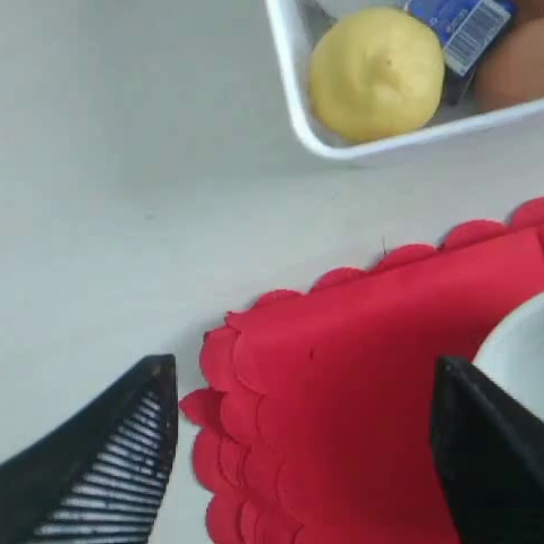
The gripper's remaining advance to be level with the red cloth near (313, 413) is 14.8 centimeters.
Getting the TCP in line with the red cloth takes 0.4 centimeters to the right and 11.6 centimeters down.
